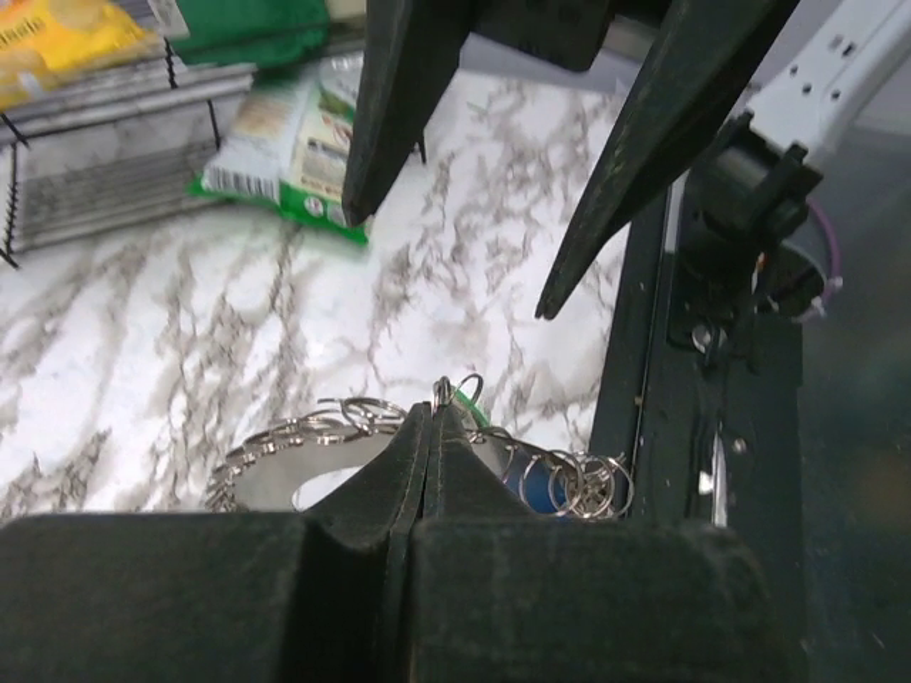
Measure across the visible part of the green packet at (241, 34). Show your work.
Real span ≈ 13.2 cm
Opposite edges: (161, 34), (328, 34)
Apparent span = 328 − 161 = 167 px
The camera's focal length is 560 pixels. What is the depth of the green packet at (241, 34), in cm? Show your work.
Distance = focal length × real span ÷ apparent span = 560 × 13.2 ÷ 167 = 44.3 cm
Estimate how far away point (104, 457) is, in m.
0.439
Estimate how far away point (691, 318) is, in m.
0.497
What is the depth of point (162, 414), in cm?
45.8
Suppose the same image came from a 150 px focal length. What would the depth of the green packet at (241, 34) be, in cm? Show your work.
Distance = focal length × real span ÷ apparent span = 150 × 13.2 ÷ 167 = 11.9 cm
